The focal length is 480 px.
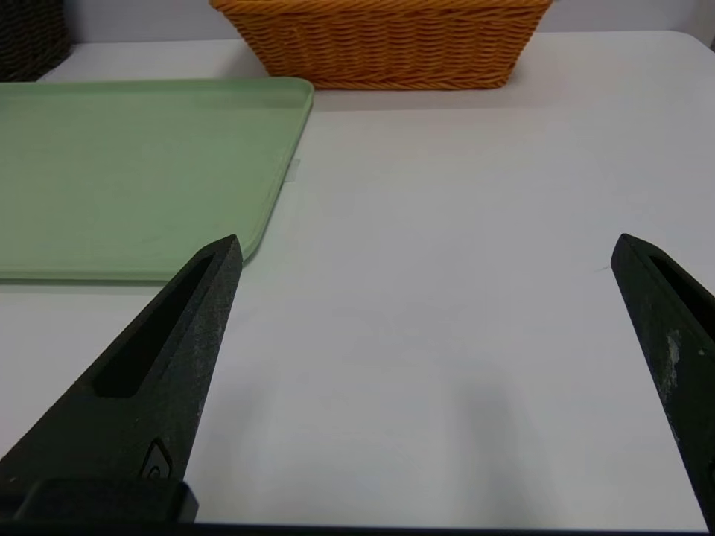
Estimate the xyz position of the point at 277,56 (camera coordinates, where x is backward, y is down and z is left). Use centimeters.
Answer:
(-43.6, -18.9, 7.1)

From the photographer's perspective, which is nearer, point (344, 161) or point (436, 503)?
point (436, 503)

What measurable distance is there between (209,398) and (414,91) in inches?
13.31

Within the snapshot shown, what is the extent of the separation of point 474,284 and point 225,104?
0.295m

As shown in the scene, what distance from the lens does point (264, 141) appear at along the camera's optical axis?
0.381 metres

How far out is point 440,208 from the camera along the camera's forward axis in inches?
12.00

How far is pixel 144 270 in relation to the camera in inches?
10.88

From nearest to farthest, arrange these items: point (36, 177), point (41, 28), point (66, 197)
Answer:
point (66, 197) < point (36, 177) < point (41, 28)

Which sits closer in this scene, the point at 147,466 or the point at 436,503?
the point at 147,466

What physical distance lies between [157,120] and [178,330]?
0.385 meters

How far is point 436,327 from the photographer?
9.24 inches

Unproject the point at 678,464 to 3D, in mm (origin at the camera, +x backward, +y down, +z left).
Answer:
(-175, 75, -122)

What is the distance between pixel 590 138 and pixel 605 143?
12 mm

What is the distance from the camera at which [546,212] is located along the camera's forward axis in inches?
11.58

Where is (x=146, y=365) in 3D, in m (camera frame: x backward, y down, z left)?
(-0.087, 0.017, 0.037)

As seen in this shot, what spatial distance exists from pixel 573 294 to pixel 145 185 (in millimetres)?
287

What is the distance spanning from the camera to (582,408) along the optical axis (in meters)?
0.196

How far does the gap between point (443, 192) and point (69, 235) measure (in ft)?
0.781

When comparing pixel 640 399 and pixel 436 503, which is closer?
pixel 436 503

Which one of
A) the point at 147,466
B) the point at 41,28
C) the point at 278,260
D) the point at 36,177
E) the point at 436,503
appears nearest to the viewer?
the point at 147,466

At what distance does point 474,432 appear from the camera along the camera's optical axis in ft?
0.633

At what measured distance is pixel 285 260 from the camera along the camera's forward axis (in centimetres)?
28.0

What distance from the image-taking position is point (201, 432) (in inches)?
8.02
